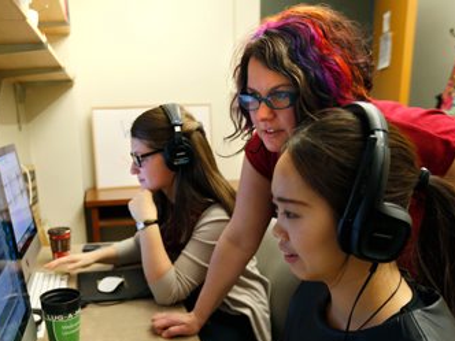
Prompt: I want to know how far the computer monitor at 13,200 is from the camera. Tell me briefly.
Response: Roughly 1.53 m from the viewpoint.

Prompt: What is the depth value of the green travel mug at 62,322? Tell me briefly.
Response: Approximately 1.19 m.

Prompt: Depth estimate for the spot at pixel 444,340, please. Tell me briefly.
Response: Somewhere near 0.88 m.

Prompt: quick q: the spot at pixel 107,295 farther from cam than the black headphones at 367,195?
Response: Yes

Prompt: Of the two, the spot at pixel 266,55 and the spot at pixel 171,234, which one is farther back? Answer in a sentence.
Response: That's the spot at pixel 171,234.

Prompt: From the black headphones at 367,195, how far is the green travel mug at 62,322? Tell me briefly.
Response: About 0.62 m, straight-line.

